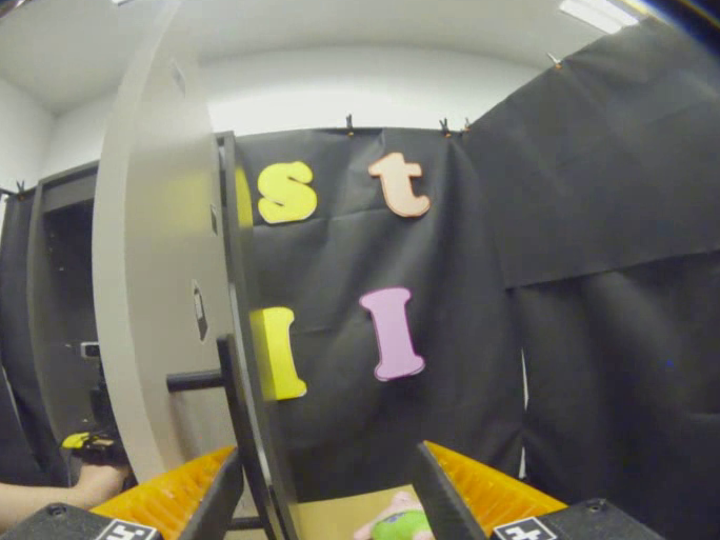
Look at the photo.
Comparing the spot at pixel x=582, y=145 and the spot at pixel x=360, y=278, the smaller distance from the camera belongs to the spot at pixel x=582, y=145.
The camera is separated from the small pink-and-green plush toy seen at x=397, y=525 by 47cm.
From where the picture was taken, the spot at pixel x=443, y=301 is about 100cm away.
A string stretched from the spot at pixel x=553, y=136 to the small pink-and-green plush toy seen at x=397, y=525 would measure 114cm.
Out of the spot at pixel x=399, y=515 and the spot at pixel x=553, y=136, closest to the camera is the spot at pixel x=399, y=515.
